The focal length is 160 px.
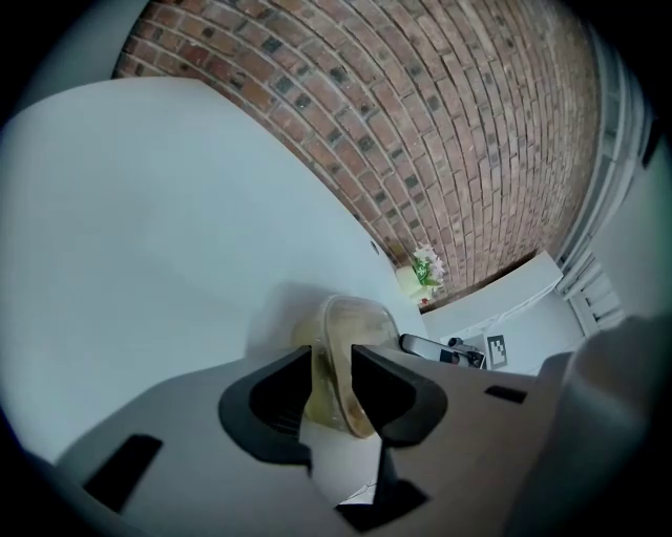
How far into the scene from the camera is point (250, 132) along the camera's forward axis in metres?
0.249

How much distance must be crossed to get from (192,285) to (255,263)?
0.061 meters

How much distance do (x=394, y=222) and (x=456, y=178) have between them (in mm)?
290

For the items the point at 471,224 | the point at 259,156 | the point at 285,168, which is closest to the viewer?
the point at 259,156

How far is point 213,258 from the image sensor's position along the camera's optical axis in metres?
0.111

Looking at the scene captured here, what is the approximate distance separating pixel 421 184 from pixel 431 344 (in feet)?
1.690

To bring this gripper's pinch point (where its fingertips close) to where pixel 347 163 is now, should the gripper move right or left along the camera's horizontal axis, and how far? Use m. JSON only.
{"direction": "right", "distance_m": 0.030}

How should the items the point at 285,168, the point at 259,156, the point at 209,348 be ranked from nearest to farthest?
the point at 209,348
the point at 259,156
the point at 285,168

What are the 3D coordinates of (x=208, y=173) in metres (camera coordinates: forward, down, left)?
(0.135, -0.108, 0.143)

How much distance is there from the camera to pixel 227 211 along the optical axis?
0.140 meters

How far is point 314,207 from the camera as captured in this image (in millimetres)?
314

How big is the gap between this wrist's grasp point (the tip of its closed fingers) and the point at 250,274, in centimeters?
9.9

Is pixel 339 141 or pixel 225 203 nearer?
pixel 225 203

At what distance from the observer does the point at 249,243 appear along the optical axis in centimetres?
14.7

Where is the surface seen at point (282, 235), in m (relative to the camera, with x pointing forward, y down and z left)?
(0.196, -0.042, 0.066)

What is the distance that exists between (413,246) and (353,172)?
0.453 m

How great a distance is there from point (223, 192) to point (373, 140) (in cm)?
42.3

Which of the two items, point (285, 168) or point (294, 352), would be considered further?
point (285, 168)

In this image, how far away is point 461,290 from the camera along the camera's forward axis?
1.110 meters

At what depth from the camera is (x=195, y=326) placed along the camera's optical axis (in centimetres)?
8.0

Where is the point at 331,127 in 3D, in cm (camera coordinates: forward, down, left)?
(33.7, -37.4, 0.8)

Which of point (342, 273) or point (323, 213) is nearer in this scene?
point (342, 273)

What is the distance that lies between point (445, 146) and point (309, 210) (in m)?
0.488

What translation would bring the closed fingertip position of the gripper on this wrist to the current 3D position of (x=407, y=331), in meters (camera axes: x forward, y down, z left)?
(0.345, 0.150, -0.226)

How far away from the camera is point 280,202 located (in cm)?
22.5

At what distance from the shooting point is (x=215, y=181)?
0.461 feet

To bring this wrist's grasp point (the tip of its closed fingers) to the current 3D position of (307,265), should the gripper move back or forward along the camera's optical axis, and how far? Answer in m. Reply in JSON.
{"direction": "forward", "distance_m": 0.098}
